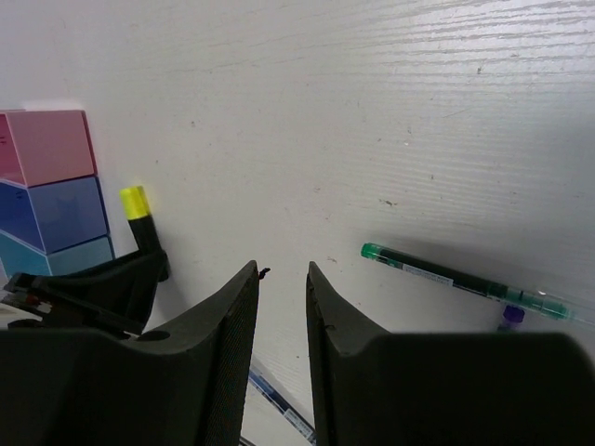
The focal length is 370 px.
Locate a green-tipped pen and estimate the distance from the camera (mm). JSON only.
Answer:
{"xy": [456, 276], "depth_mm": 208}

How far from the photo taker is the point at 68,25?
1.209 ft

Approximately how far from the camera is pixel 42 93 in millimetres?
445

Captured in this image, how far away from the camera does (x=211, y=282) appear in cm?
35.5

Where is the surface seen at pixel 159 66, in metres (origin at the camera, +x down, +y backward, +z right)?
(-0.138, -0.306, -0.117)

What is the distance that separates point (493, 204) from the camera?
19.0cm

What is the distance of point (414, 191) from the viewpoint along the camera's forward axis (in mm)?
212

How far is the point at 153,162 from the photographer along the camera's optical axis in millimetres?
351

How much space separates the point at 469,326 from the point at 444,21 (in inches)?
6.62

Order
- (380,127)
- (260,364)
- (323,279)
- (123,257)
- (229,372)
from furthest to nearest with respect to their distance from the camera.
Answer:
1. (123,257)
2. (260,364)
3. (380,127)
4. (323,279)
5. (229,372)

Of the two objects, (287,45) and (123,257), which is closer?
(287,45)

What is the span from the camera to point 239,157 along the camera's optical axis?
0.933 ft

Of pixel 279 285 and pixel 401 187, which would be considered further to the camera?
pixel 279 285

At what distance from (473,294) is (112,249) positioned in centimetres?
41.4

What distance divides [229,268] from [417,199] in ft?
0.613

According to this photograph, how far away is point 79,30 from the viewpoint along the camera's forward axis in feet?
1.179

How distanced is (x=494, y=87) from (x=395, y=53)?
5.4 centimetres

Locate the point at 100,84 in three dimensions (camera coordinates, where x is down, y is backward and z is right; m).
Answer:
(-0.147, -0.366, -0.200)
